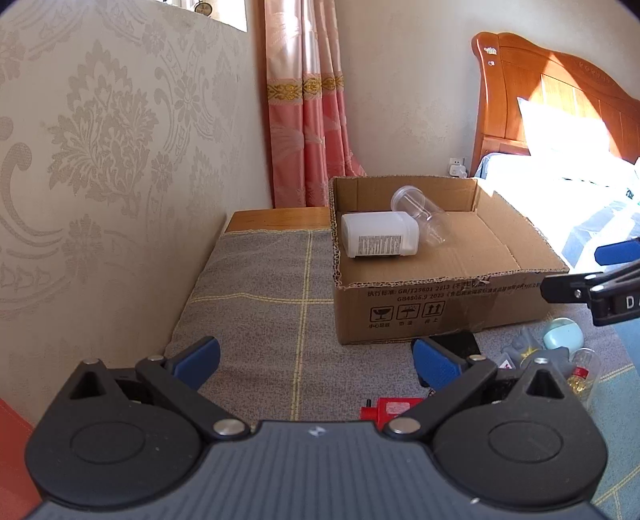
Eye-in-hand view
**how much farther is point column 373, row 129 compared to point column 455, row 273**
The camera's distance to point column 373, row 129 is greater than its distance to point column 455, row 273 by 38.3 in.

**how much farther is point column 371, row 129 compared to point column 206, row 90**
The camera's distance to point column 371, row 129 is greater than its distance to point column 206, row 90 by 36.4 in.

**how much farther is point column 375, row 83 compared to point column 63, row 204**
The camera's distance to point column 375, row 83 is greater than its distance to point column 63, row 204 by 40.1 in.

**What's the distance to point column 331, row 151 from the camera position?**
Point column 331, row 151 is at a depth of 40.2 in.

